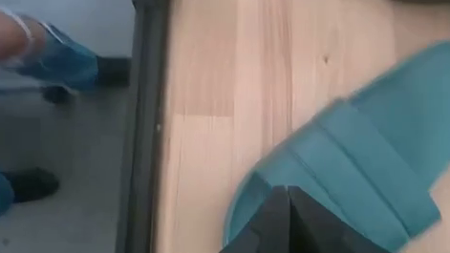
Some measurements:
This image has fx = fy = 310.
Horizontal alignment with the teal slide requires moving which way, left or right?
A. right
B. left

A

